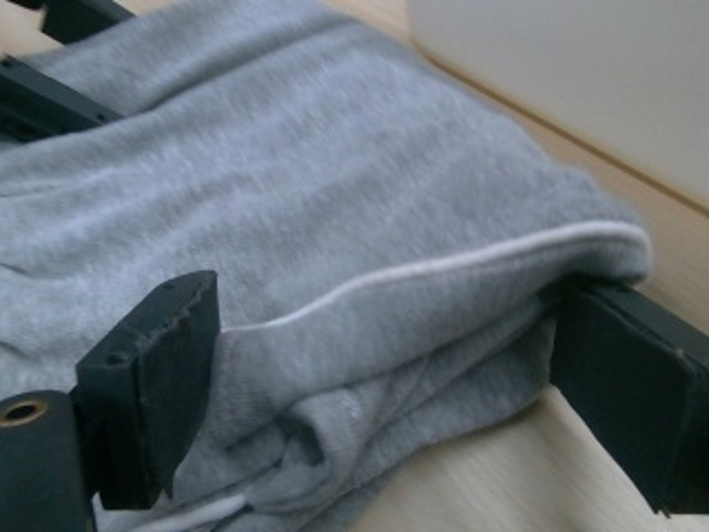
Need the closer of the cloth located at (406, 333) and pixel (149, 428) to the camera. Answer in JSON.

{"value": "pixel (149, 428)"}

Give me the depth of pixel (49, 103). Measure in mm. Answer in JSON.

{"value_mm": 129}

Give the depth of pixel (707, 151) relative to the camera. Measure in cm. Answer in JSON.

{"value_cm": 13.2}

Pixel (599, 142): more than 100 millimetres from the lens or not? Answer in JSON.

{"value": true}

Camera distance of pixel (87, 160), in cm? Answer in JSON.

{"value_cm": 14.8}

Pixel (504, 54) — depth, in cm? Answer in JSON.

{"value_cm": 16.9}

